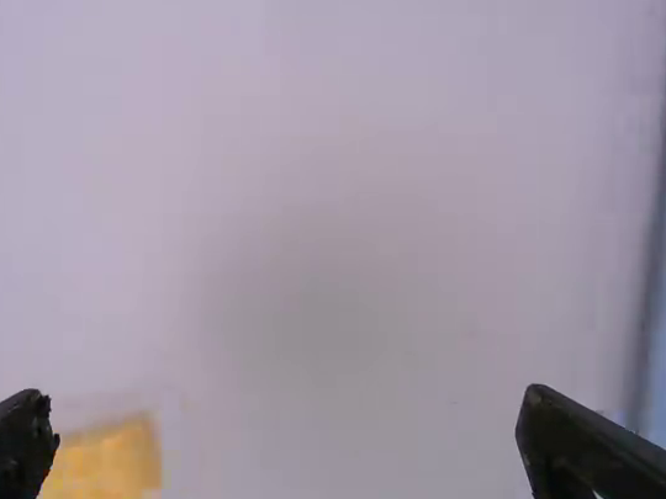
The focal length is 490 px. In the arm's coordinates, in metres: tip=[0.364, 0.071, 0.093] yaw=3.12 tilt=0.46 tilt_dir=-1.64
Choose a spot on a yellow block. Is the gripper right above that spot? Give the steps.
Yellow block: at (101, 471)
Where the gripper would land: (278, 317)
Error right in the image ≈ -0.082 m
Error up in the image ≈ -0.071 m
Image right, in the arm's axes = (cos(yaw), sin(yaw)) = (cos(3.12), sin(3.12)) = (-1.000, 0.022)
Image up, in the arm's axes = (-sin(yaw), cos(yaw)) = (-0.022, -1.000)
Move = error right × image right + error up × image up = -0.082 × (-1.000, 0.022) + (-0.071) × (-0.022, -1.000) = (0.084, 0.069) m
Goal = tip + move = (0.364, 0.071) + (0.084, 0.069) = (0.448, 0.140) m
Length of the move = √(0.084² + 0.069²) = 0.109 m
Lined up (within 0.02 m)? 0.109 ≥ 0.02, so no
